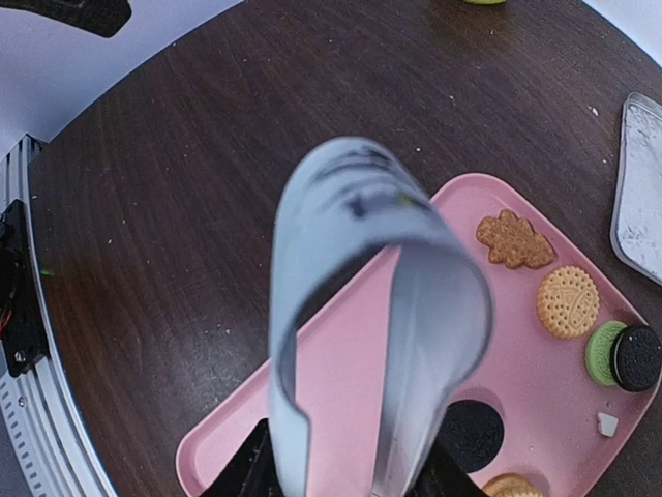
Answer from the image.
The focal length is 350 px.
Which vertical rule-of-thirds line is the tray at pixel (532, 377) nearer to: right or left?
Answer:
right
Would a person facing the camera need to reach to their left to get the black sandwich cookie at pixel (626, 364)?
Answer:
yes
